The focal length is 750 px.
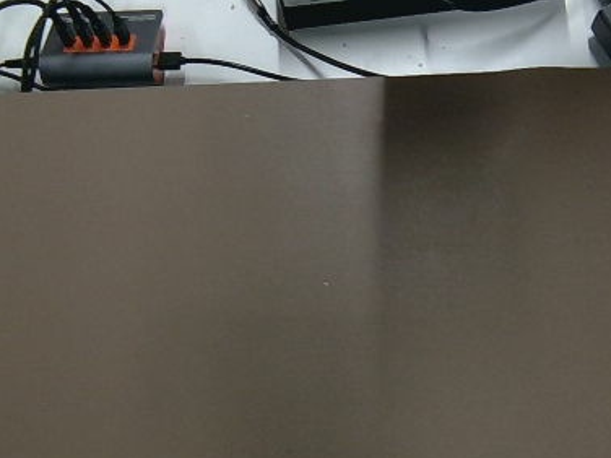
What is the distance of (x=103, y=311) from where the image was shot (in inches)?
18.63

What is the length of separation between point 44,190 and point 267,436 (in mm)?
216

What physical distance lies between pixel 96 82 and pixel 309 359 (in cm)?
29.5

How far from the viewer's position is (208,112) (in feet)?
1.637

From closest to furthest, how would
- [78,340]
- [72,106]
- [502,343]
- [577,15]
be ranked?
[502,343], [78,340], [72,106], [577,15]

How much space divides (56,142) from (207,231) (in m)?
0.123

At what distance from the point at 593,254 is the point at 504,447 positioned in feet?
0.414

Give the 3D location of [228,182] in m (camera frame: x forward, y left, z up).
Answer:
(0.485, 0.049, 0.030)

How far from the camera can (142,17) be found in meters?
0.612

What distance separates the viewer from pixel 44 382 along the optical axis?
466 millimetres

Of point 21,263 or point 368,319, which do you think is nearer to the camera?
point 368,319

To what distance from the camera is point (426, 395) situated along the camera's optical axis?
0.434 meters

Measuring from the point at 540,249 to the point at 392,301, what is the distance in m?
0.095

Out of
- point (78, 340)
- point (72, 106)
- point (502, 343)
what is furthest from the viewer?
point (72, 106)

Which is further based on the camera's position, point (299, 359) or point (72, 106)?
point (72, 106)

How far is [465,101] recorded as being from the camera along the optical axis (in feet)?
1.566

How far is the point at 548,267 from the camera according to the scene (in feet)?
1.457

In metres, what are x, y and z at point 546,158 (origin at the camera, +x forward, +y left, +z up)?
(0.462, -0.150, 0.044)

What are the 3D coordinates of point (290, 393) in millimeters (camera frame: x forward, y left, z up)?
(445, 9, -98)

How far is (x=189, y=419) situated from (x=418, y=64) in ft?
1.073

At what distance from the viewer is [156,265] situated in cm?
47.6

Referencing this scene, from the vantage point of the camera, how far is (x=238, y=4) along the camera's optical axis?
630 mm

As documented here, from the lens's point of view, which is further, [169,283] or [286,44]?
[286,44]
